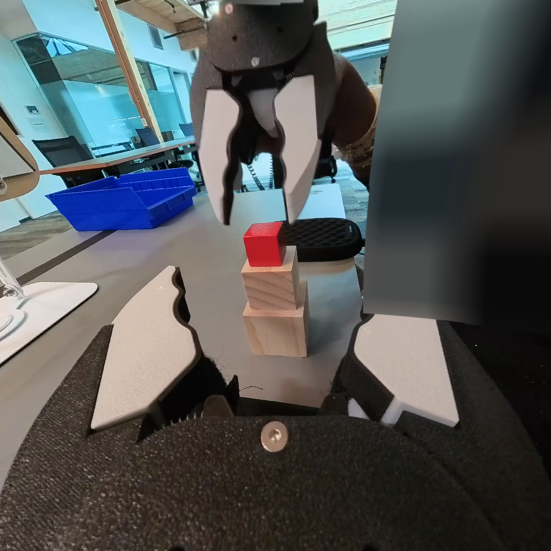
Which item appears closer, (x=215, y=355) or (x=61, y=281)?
(x=215, y=355)

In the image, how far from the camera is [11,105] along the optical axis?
367.8 centimetres

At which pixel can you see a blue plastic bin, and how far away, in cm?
[124, 203], 52.9 cm

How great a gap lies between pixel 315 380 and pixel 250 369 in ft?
0.190

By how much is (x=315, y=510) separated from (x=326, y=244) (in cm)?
31.7

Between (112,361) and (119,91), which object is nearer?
(112,361)

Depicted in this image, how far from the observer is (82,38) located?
4.135 m

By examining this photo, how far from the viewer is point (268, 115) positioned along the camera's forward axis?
0.604 feet

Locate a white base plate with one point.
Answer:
(44, 307)

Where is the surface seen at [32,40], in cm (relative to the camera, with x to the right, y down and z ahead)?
(-387.3, -375.0, 368.1)

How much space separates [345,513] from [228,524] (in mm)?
20

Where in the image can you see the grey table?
(143,256)

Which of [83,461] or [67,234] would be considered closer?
[83,461]

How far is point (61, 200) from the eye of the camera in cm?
57.3

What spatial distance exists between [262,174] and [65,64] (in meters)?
4.038

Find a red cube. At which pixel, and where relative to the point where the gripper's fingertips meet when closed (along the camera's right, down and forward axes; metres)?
[264,244], offset (-0.008, -0.013, 0.019)

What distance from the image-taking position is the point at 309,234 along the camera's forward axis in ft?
1.225

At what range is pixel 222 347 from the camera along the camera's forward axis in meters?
0.230

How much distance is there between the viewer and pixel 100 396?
0.062m

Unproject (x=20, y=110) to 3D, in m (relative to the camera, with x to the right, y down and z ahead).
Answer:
(-4.167, -2.692, 3.774)

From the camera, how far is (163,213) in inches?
23.15
